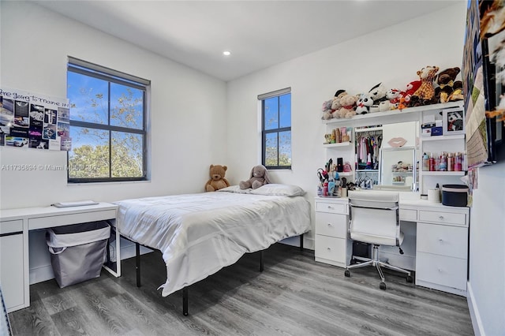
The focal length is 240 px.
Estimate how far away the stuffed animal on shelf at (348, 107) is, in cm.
308.2
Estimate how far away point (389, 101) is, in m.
2.811
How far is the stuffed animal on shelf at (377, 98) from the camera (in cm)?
292.0
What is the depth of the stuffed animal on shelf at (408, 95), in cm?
267.6
